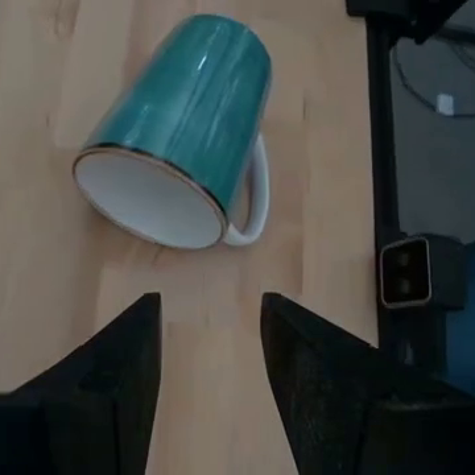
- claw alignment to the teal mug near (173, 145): 1.3 cm left and 2.8 cm up
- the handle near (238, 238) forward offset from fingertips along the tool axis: 17.6 cm
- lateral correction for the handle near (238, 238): Right
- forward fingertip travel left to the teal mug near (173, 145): 11.6 cm
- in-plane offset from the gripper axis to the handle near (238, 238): 2.9 cm right and 4.1 cm down
